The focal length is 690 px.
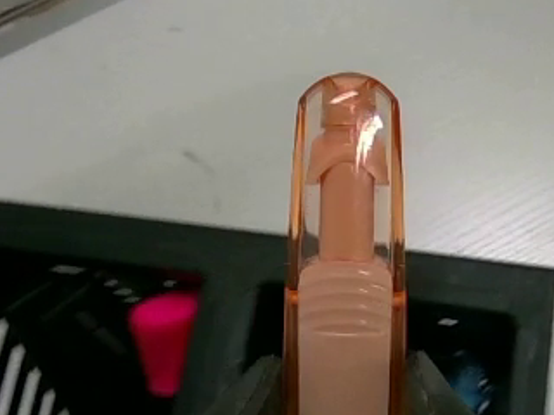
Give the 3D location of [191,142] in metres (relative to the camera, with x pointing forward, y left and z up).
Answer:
(0.382, 0.045, 0.034)

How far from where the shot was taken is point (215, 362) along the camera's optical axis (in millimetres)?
198

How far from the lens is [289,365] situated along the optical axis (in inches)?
5.24

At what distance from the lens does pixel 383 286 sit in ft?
0.438

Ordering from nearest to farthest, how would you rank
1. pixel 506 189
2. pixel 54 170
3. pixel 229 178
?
pixel 506 189
pixel 229 178
pixel 54 170

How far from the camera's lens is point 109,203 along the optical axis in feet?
1.245

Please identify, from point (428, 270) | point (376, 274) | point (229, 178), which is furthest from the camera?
point (229, 178)

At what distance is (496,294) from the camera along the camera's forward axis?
184 millimetres

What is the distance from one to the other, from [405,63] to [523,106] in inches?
2.64

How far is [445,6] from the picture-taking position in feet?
1.243

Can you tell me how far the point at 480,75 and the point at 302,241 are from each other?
25.5 centimetres

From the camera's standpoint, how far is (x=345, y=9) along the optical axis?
15.44 inches

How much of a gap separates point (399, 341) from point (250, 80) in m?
0.276

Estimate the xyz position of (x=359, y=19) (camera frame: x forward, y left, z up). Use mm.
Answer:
(388, -46, 103)

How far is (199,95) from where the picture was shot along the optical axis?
1.287 feet

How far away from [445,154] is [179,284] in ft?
0.590

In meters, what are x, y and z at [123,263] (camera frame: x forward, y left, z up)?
(0.216, 0.046, -0.018)

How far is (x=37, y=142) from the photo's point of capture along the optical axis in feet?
1.329

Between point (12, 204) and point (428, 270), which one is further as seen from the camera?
point (12, 204)

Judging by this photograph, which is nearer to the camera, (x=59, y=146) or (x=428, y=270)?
(x=428, y=270)

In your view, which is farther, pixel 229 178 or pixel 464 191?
pixel 229 178

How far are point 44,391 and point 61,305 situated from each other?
43 mm
